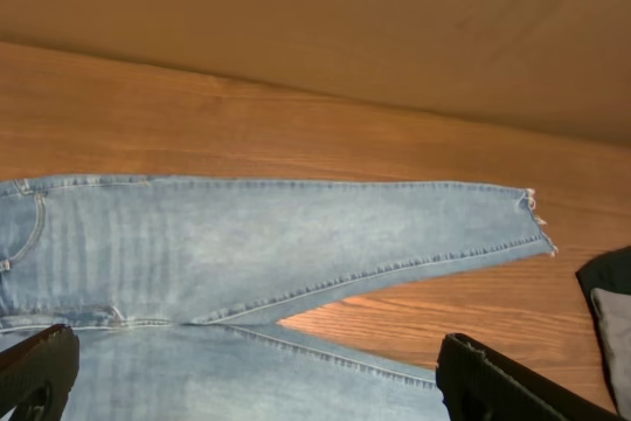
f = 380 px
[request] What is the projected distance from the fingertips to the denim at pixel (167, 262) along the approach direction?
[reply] 36.6 centimetres.
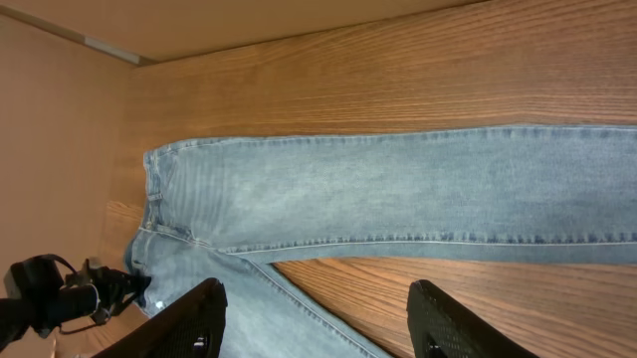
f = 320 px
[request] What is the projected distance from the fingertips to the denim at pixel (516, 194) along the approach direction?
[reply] 26.1 centimetres.
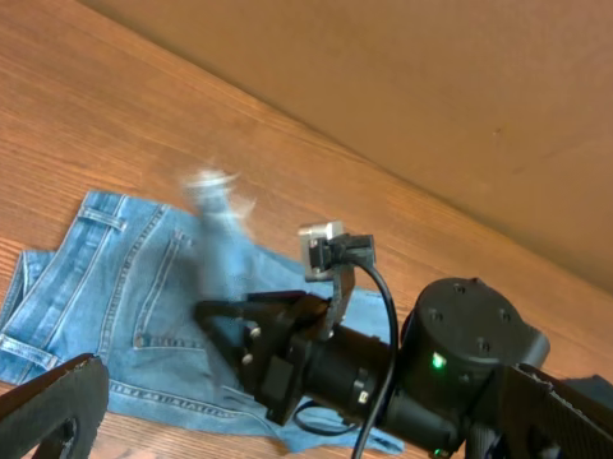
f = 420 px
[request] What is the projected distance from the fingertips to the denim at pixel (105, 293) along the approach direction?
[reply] 31.1 centimetres.
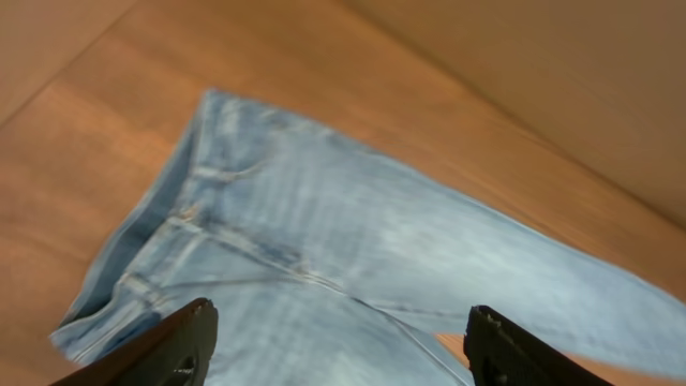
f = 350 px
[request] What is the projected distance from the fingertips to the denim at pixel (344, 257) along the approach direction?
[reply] 32.6 centimetres.
